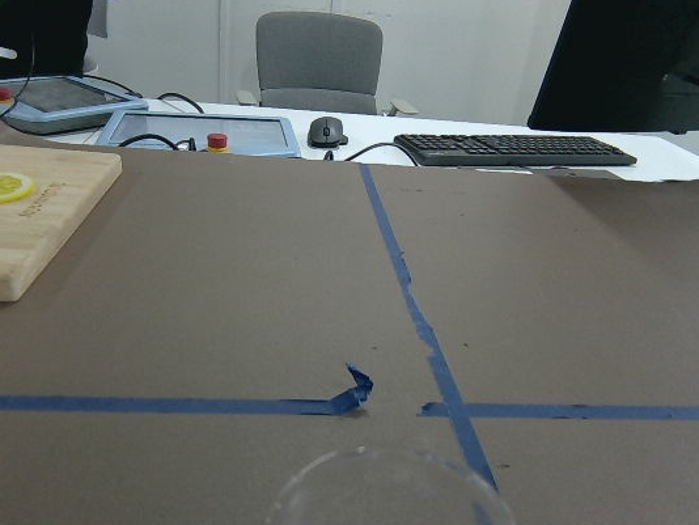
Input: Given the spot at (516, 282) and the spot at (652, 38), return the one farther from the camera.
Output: spot at (652, 38)
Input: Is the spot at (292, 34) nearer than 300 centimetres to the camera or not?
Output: Yes.
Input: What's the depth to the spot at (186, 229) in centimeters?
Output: 45.9
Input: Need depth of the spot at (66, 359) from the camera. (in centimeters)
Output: 30.4
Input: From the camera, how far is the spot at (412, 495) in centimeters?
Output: 22.2
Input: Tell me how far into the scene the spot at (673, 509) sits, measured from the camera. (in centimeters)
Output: 25.9
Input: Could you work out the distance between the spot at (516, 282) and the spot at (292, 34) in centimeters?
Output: 180.1
